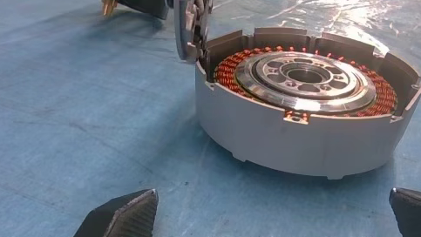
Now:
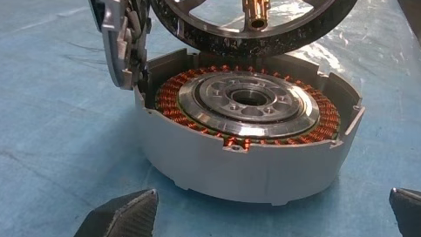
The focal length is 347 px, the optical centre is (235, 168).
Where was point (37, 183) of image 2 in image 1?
[104, 151]
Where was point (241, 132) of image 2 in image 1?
[298, 106]
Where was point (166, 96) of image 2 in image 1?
[224, 73]
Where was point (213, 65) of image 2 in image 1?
[268, 46]
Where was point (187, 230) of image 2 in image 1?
[244, 198]
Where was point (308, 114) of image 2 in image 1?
[364, 92]
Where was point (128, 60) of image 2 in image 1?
[193, 34]
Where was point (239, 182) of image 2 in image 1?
[297, 151]
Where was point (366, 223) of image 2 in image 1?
out of view
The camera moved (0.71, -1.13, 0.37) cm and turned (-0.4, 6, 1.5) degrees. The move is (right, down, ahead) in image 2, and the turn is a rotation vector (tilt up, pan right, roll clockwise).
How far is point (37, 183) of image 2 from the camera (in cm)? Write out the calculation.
In image 1: (104, 151)
Lens distortion: small
Without the rotation = (104, 151) rotated by (0.4, -6, -1.5) degrees = (60, 152)
Disparity in y = 152 - 183 = -31 px
Pixels from centre = 152 - 168 = -16 px
Depth = (focal length * move down - pixels from centre * move ahead) / disparity = (347 * (-1.13) - (-16) * 0.37) / (-31) = (-392.11 - (-5.92)) / (-31) = -386.19 / (-31) = 12.5 cm
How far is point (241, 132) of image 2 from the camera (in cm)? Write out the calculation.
In image 1: (298, 106)
Lens distortion: small
Without the rotation = (298, 106) rotated by (0.4, -6, -1.5) degrees = (259, 103)
Disparity in y = 103 - 132 = -29 px
Pixels from centre = 103 - 168 = -65 px
Depth = (focal length * move down - pixels from centre * move ahead) / disparity = (347 * (-1.13) - (-65) * 0.37) / (-29) = (-392.11 - (-24.05)) / (-29) = -368.06 / (-29) = 12.7 cm
